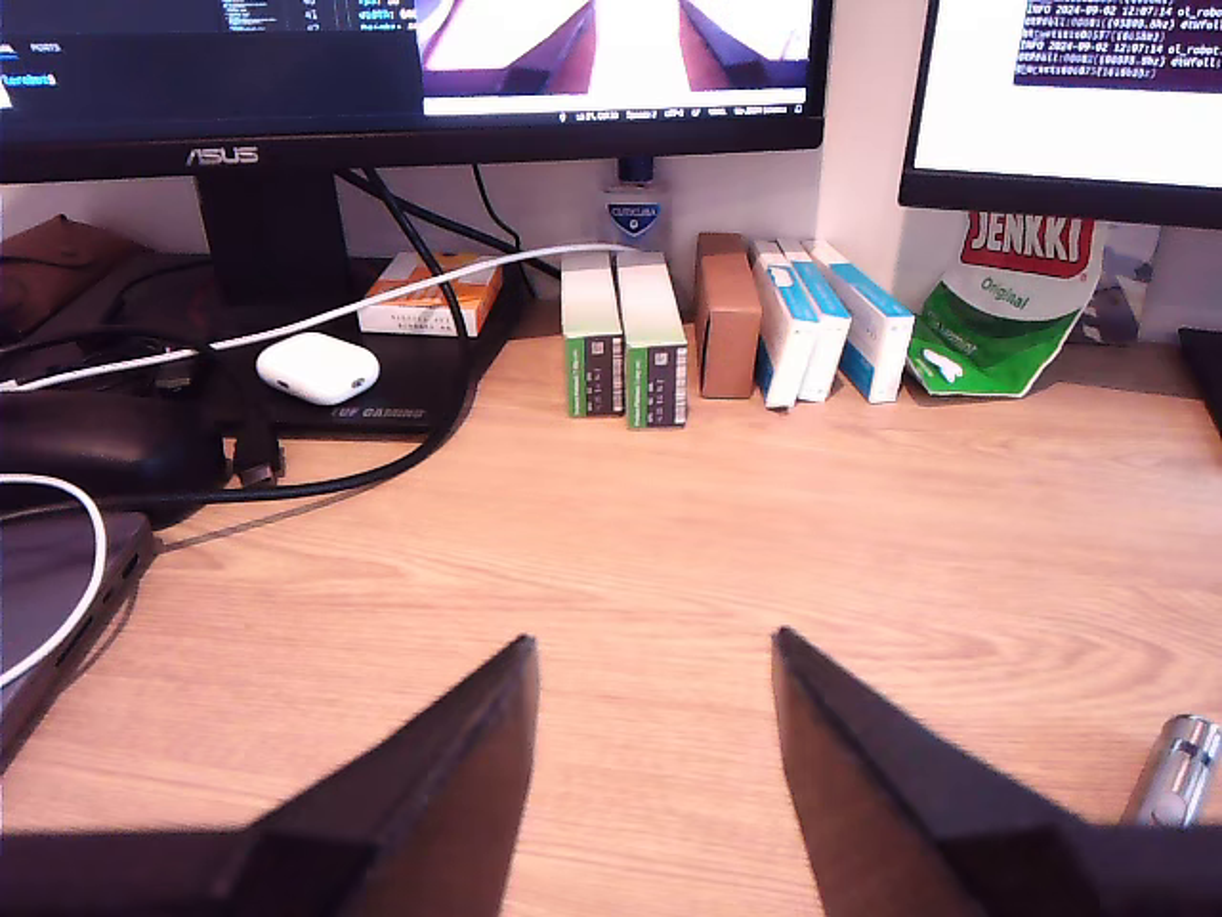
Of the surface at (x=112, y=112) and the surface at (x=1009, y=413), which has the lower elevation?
The one that's lower is the surface at (x=1009, y=413).
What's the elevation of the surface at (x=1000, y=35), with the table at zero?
The surface at (x=1000, y=35) is 18.5 centimeters above the table.
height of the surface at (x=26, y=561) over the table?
The surface at (x=26, y=561) is 1.9 centimeters above the table.
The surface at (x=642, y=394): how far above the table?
Measured up from the table, the surface at (x=642, y=394) is at 2.2 centimeters.
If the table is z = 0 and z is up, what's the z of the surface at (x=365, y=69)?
The surface at (x=365, y=69) is 17.0 centimeters above the table.
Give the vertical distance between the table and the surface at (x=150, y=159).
Relative to the table, the height of the surface at (x=150, y=159) is 13.3 centimeters.
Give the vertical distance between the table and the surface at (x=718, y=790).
Relative to the table, the height of the surface at (x=718, y=790) is 0.0 centimeters.
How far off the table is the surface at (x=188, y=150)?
The surface at (x=188, y=150) is 13.7 centimeters above the table.
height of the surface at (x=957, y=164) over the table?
The surface at (x=957, y=164) is 12.7 centimeters above the table.
